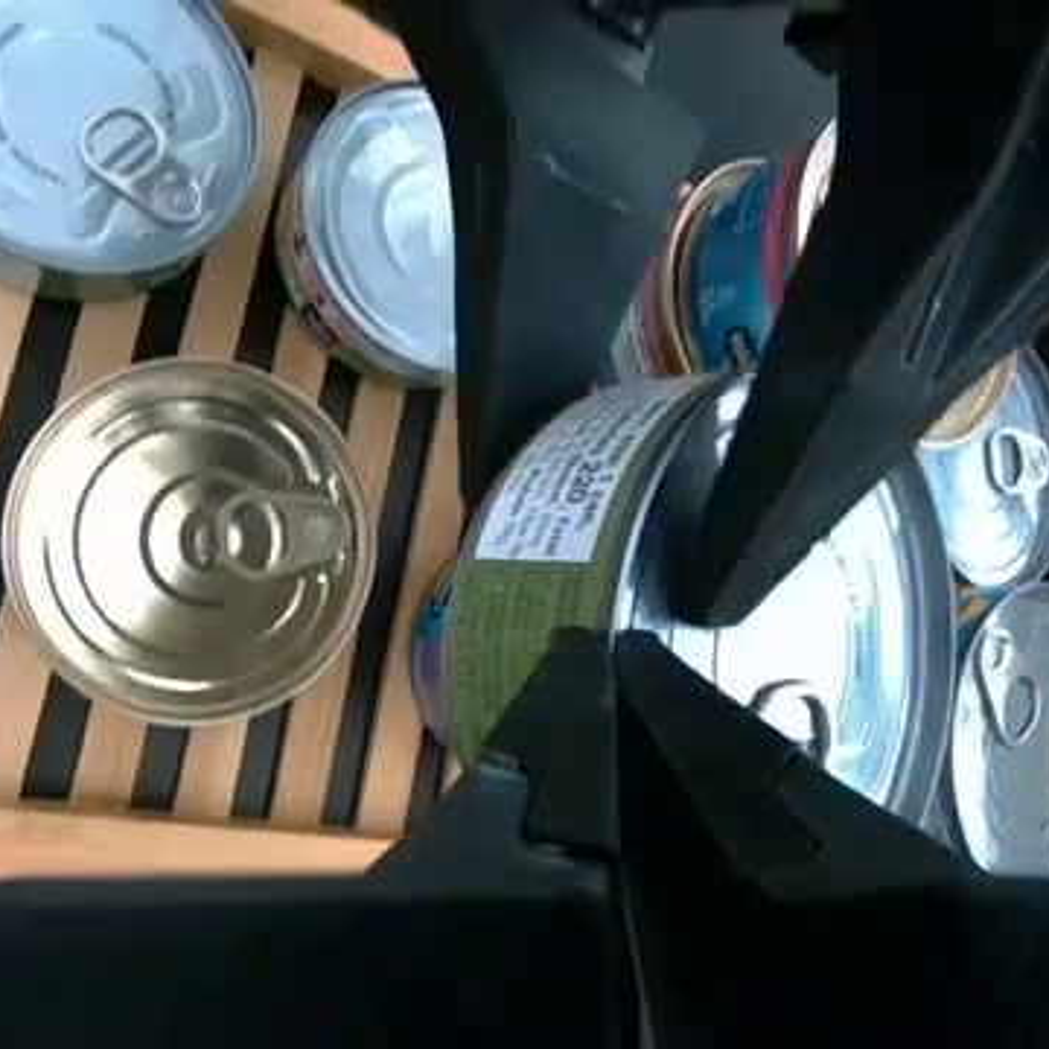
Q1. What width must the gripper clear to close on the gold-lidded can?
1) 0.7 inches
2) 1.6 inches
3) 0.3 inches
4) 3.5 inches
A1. 4) 3.5 inches

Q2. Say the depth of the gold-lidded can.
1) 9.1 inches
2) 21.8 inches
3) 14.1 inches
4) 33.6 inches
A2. 1) 9.1 inches

